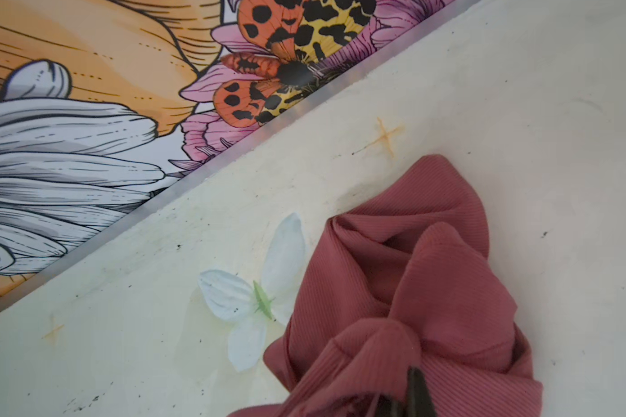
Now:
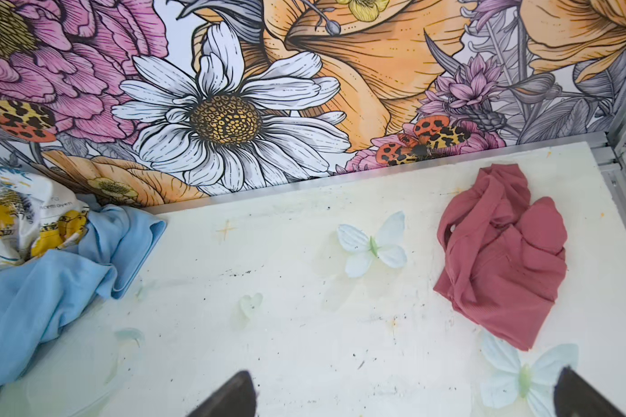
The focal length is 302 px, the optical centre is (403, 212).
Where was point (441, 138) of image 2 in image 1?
[318, 32]
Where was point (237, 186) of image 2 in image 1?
[56, 248]
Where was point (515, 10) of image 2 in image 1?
out of view
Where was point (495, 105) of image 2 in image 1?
out of view
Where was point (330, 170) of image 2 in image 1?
[171, 172]
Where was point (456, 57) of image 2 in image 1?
out of view
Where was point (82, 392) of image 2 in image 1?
out of view
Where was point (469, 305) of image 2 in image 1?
out of view
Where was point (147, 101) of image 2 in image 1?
out of view
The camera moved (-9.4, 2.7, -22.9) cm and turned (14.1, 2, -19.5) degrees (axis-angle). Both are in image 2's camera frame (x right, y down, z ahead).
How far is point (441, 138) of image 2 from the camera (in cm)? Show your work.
Same point in image 1: (318, 32)
Lens distortion: small, but non-square pixels can throw off triangulation
Depth: about 47.3 cm
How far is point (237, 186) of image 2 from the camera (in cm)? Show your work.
Same point in image 1: (56, 248)
Lens distortion: small
With the camera's turn undone = (56, 248) rotated by (-14.1, -2, 19.5) degrees = (22, 198)
Shift in x = 22 - 237 = -215 px
Pixels from centre = 22 - 403 = -381 px
Depth = (focal length * move right - pixels from centre * move ahead) / shift = (302 * (-9.4) - (-381) * (-22.9)) / (-215) = (-2838.8 - 8724.9) / (-215) = -11563.7 / (-215) = 53.8 cm
